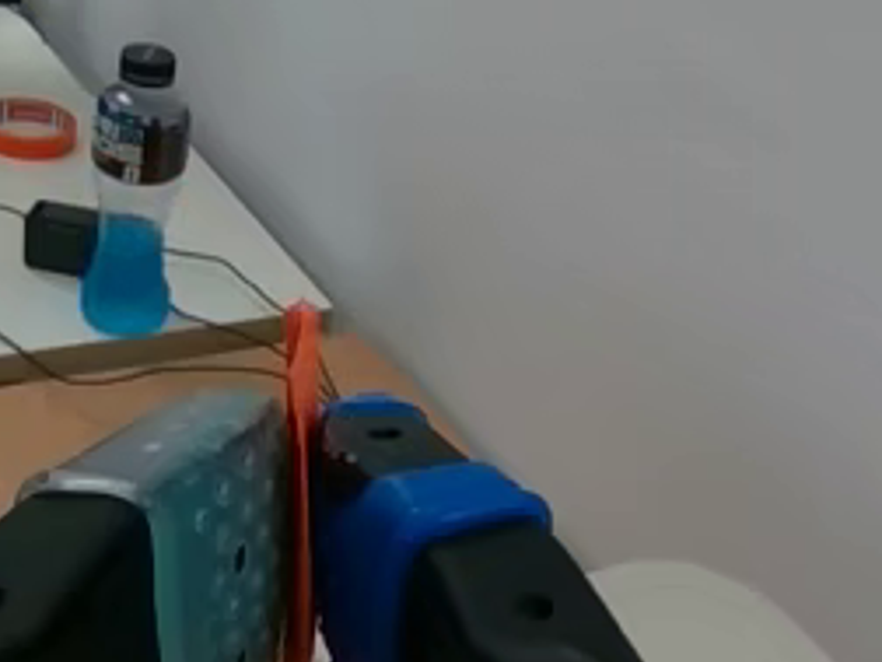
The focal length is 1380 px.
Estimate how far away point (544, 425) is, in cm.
98.4
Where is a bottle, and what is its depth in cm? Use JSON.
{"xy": [145, 124], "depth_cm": 95.9}
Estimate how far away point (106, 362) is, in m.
1.044
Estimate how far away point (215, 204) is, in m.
1.240
